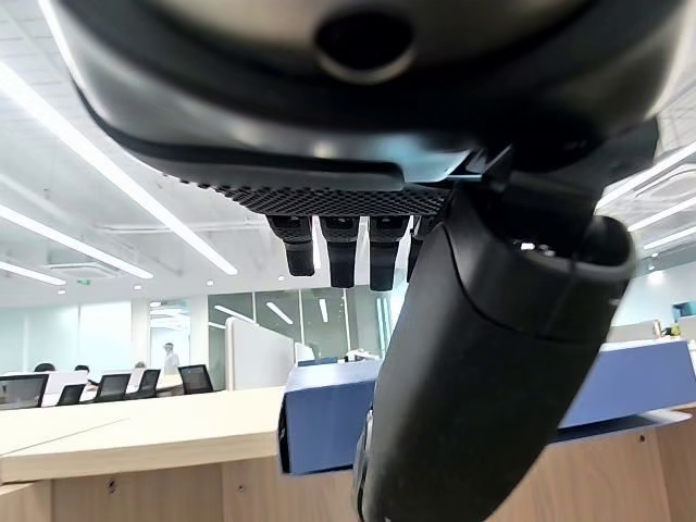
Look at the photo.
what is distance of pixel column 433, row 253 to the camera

2.5 in

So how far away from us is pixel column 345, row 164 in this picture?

2.4 in

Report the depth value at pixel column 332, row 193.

3.1 in

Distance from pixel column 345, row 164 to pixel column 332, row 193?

0.7 in

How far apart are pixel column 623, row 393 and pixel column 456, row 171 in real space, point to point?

8.7 in

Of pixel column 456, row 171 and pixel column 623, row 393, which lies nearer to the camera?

pixel column 456, row 171

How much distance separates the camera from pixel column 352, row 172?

2.4 in

